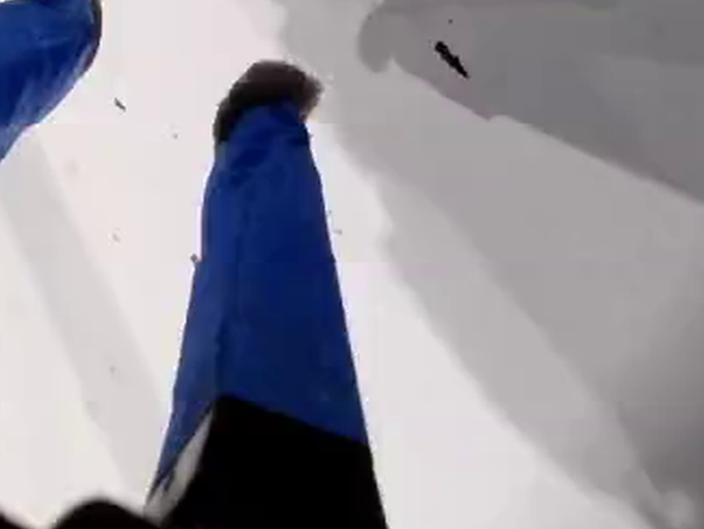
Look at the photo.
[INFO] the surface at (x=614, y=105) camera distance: 5.3 inches
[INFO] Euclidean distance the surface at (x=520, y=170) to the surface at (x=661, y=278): 0.9 inches
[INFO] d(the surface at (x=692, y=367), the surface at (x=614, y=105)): 1.4 inches
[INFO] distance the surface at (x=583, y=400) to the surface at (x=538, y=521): 1.0 inches
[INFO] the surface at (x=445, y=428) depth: 7.0 inches
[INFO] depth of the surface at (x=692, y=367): 5.6 inches
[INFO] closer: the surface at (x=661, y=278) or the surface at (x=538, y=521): the surface at (x=661, y=278)
